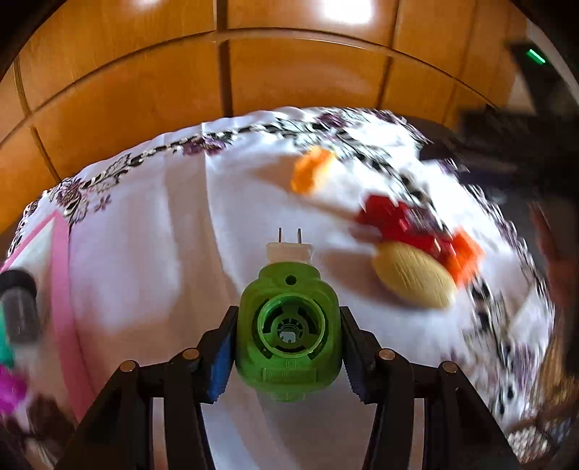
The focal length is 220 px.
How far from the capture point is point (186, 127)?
331 mm

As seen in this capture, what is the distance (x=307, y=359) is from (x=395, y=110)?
2.132ft

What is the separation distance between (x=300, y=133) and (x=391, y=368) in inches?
11.80

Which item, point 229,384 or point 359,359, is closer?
point 359,359

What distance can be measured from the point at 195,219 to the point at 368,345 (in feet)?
0.534

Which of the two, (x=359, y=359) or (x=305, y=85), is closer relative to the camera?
(x=359, y=359)

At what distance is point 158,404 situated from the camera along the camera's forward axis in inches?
3.68

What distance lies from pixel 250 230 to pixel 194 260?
51 mm

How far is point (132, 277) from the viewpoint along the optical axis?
0.465 feet

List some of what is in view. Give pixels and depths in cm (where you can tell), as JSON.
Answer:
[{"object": "white embroidered cloth", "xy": [163, 253], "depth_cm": 15.7}, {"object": "dark-capped clear tube", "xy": [20, 303]}, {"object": "pink-rimmed tray", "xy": [60, 274]}, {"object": "cream oval block", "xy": [414, 274], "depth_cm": 13.4}]

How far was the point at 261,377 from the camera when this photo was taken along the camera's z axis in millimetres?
81

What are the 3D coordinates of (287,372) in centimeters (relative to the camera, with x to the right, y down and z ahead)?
(0.0, 4.8, 8.1)

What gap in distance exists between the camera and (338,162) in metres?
0.246

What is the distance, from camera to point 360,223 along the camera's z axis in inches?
7.52

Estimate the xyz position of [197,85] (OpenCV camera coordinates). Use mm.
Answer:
(-154, -285, 277)

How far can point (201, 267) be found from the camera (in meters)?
0.153

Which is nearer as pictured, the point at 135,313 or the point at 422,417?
the point at 422,417

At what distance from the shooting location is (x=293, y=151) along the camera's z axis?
9.91 inches
